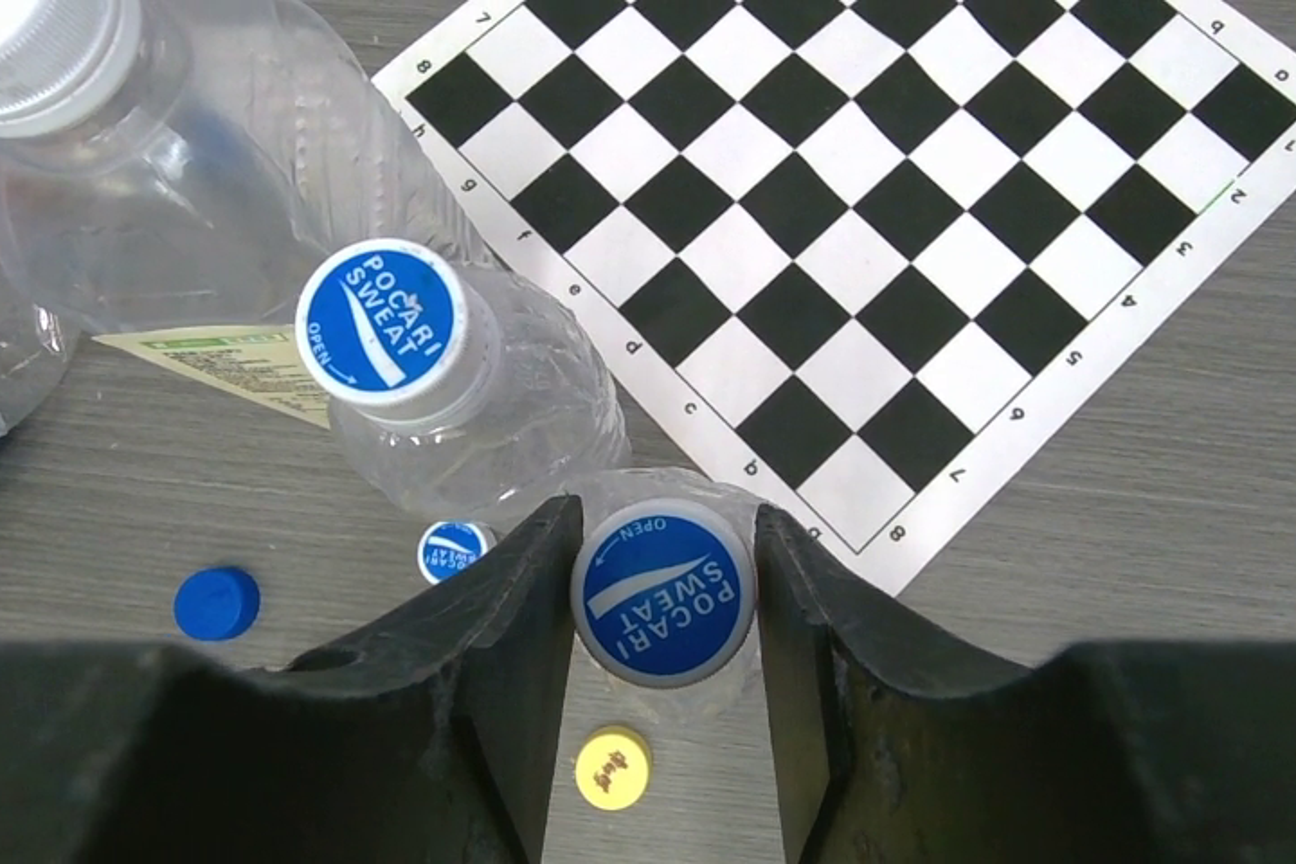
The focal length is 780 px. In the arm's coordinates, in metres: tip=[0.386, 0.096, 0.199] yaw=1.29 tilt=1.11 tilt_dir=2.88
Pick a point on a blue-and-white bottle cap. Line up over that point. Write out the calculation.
Blue-and-white bottle cap: pixel (661, 589)
Where the gripper would land: (663, 522)
Error right in the image ≈ 0.002 m
Error up in the image ≈ -0.013 m
Image right, in the arm's axes = (cos(yaw), sin(yaw)) = (cos(1.29), sin(1.29)) = (0.277, 0.961)
Image up, in the arm's axes = (-sin(yaw), cos(yaw)) = (-0.961, 0.277)
Move = error right × image right + error up × image up = 0.002 × (0.277, 0.961) + (-0.013) × (-0.961, 0.277) = (0.013, -0.002) m
Target = tip + move = (0.386, 0.096) + (0.013, -0.002) = (0.399, 0.094) m
Distance to move = √(0.013² + (-0.002)²) = 0.013 m
Lined up before the move (within 0.02 m)? 0.013 < 0.02, so yes
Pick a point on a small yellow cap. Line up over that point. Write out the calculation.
Small yellow cap: pixel (614, 764)
Where the gripper would land: (663, 522)
Error right in the image ≈ -0.026 m
Error up in the image ≈ -0.074 m
Image right, in the arm's axes = (cos(yaw), sin(yaw)) = (cos(1.29), sin(1.29)) = (0.277, 0.961)
Image up, in the arm's axes = (-sin(yaw), cos(yaw)) = (-0.961, 0.277)
Move = error right × image right + error up × image up = -0.026 × (0.277, 0.961) + (-0.074) × (-0.961, 0.277) = (0.064, -0.045) m
Target = tip + move = (0.386, 0.096) + (0.064, -0.045) = (0.450, 0.051) m
Distance to move = √(0.064² + (-0.045)²) = 0.078 m
Lined up before the move (within 0.02 m)? 0.078 ≥ 0.02, so no
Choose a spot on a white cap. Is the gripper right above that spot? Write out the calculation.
White cap: pixel (20, 62)
Where the gripper would land: (663, 522)
Error right in the image ≈ -0.102 m
Error up in the image ≈ 0.068 m
Image right, in the arm's axes = (cos(yaw), sin(yaw)) = (cos(1.29), sin(1.29)) = (0.277, 0.961)
Image up, in the arm's axes = (-sin(yaw), cos(yaw)) = (-0.961, 0.277)
Move = error right × image right + error up × image up = -0.102 × (0.277, 0.961) + 0.068 × (-0.961, 0.277) = (-0.094, -0.079) m
Target = tip + move = (0.386, 0.096) + (-0.094, -0.079) = (0.292, 0.017) m
Distance to move = √((-0.094)² + (-0.079)²) = 0.123 m
Lined up (within 0.02 m)? 0.123 ≥ 0.02, so no
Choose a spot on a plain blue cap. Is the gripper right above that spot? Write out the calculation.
Plain blue cap: pixel (216, 607)
Where the gripper would land: (663, 522)
Error right in the image ≈ -0.192 m
Error up in the image ≈ -0.017 m
Image right, in the arm's axes = (cos(yaw), sin(yaw)) = (cos(1.29), sin(1.29)) = (0.277, 0.961)
Image up, in the arm's axes = (-sin(yaw), cos(yaw)) = (-0.961, 0.277)
Move = error right × image right + error up × image up = -0.192 × (0.277, 0.961) + (-0.017) × (-0.961, 0.277) = (-0.037, -0.189) m
Target = tip + move = (0.386, 0.096) + (-0.037, -0.189) = (0.349, -0.093) m
Distance to move = √((-0.037)² + (-0.189)²) = 0.193 m
Lined up (within 0.02 m)? 0.193 ≥ 0.02, so no
